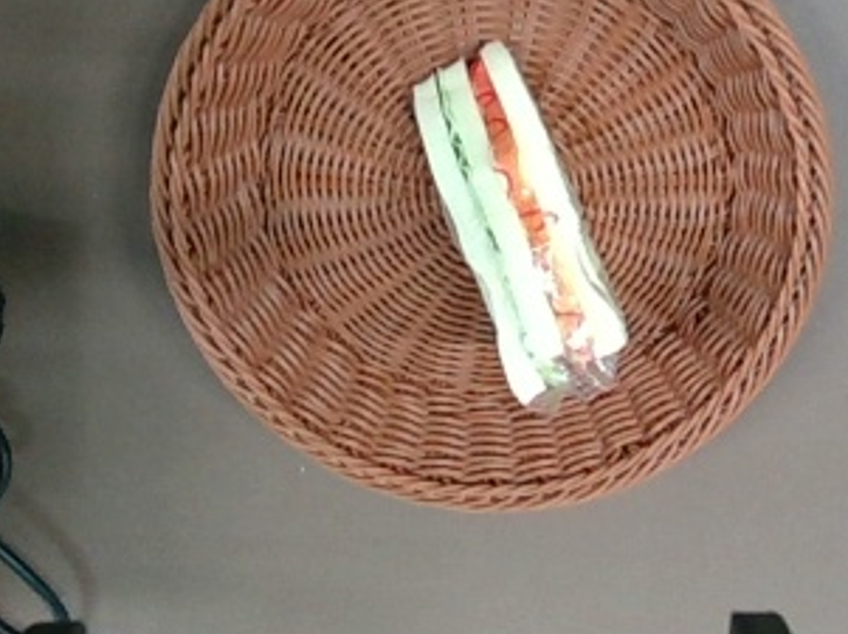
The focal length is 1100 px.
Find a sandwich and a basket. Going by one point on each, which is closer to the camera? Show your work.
Sandwich: pixel (519, 224), depth ≈ 43.5 cm
Basket: pixel (260, 102), depth ≈ 49.4 cm
Compare the depths: 43.5 < 49.4
Answer: sandwich
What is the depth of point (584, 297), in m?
0.422
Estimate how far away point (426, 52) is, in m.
0.490
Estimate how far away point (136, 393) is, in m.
0.560
